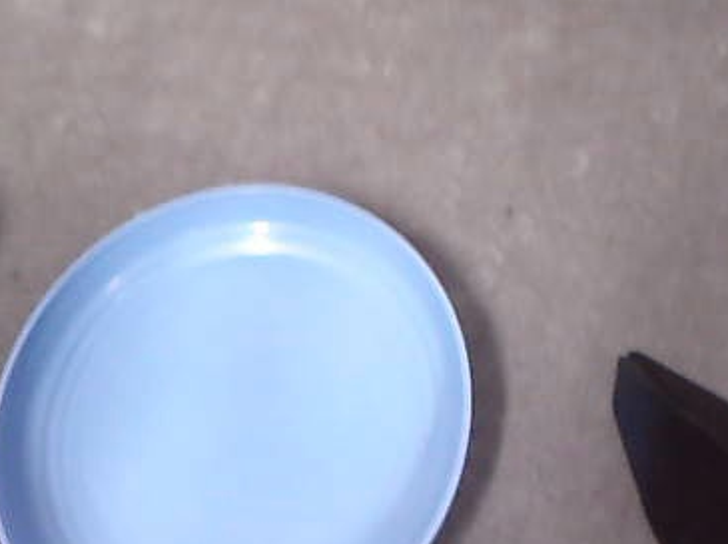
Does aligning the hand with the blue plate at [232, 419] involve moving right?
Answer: No.
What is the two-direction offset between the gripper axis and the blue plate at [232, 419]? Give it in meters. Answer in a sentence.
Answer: The alignment correction needed for the blue plate at [232, 419] in the gripper's own frame is 0.023 m to the left and 0.165 m down.
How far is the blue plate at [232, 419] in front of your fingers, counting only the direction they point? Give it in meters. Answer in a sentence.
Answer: The remaining forward travel before the fingers are even with the blue plate at [232, 419] is 0.213 m.
